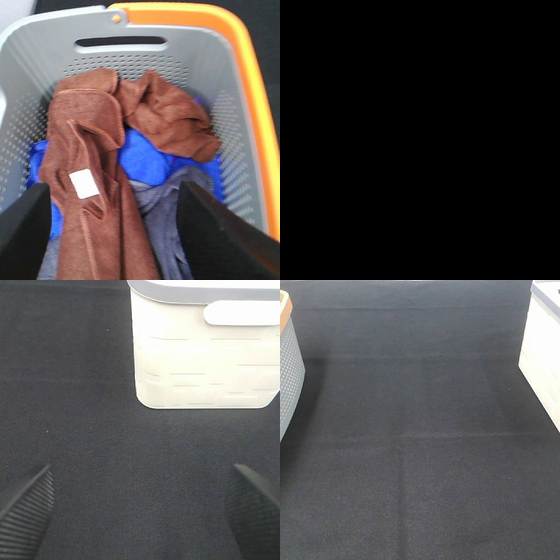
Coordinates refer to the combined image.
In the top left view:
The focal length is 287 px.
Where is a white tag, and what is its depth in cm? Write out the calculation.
Pixel: (84, 184)
Endpoints: (78, 171), (89, 196)
Apparent size = sqrt((89 - 78)^2 + (196 - 171)^2) = 27 px
Real size: about 2.8 cm
Distance = focal length * real size / apparent size = 287 * 2.8 / 27 = 29.8 cm
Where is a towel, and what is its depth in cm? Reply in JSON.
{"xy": [84, 146], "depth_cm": 26.6}
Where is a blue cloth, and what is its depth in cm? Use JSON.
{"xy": [145, 158], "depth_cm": 36.6}
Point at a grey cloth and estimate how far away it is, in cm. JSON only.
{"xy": [163, 203], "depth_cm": 33.7}
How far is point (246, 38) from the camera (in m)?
0.273
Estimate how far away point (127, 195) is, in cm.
32.7
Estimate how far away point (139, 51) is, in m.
0.361
